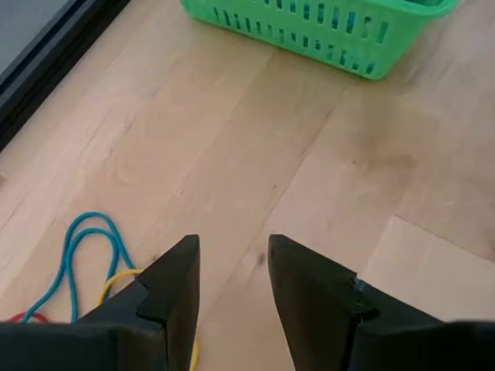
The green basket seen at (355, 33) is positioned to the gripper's right.
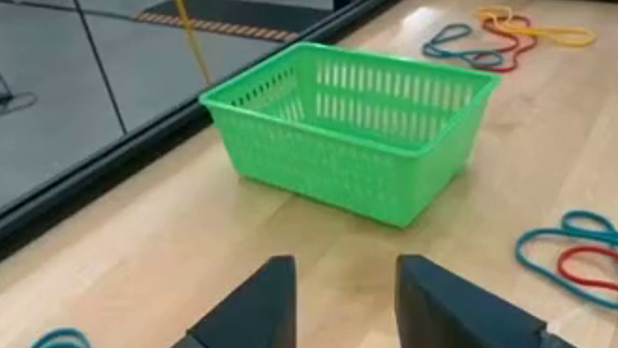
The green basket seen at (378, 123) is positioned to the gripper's right.
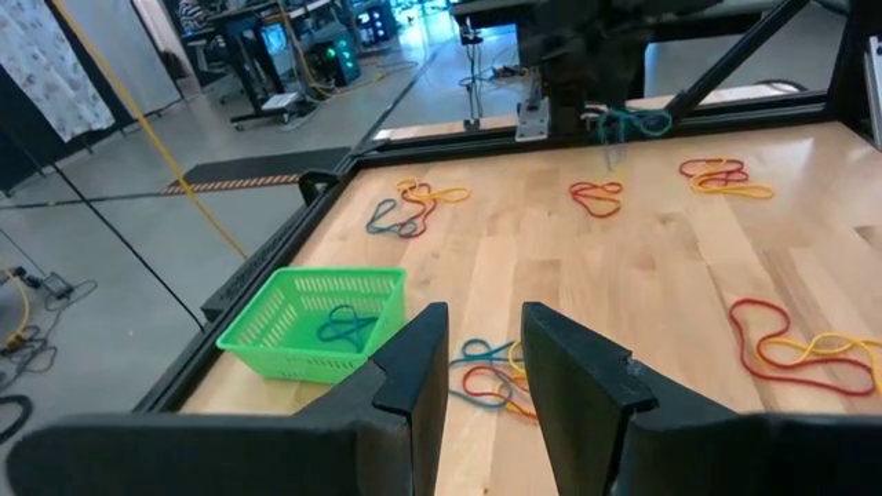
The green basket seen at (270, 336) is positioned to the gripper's left.
